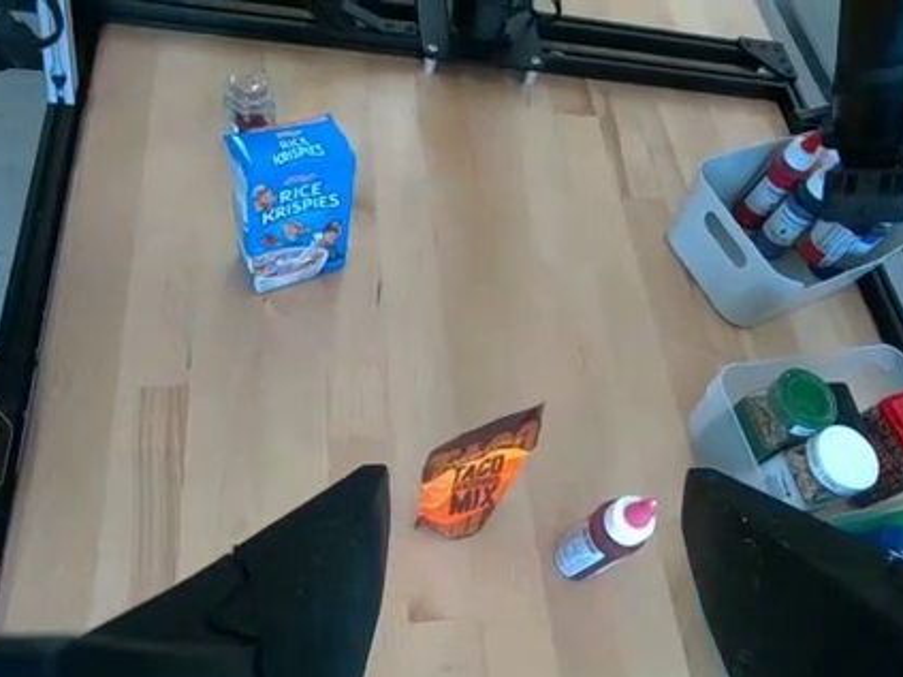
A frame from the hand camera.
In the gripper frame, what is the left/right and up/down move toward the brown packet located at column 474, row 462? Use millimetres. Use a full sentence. To center the brown packet located at column 474, row 462 on the tool axis, the gripper moves 14 millimeters left and 135 millimeters down.
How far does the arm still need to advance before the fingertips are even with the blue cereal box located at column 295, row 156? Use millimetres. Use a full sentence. Measured along the approach axis, the fingertips are short of the blue cereal box located at column 295, row 156 by 363 millimeters.
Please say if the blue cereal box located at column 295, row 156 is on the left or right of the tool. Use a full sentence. To center on the blue cereal box located at column 295, row 156, the arm must translate left.
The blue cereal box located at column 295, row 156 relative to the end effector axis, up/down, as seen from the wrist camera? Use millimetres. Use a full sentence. For the arm to point straight at the blue cereal box located at column 295, row 156, its up/down shift in the gripper's own frame is 34 millimeters up.
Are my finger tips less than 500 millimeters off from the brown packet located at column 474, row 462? yes
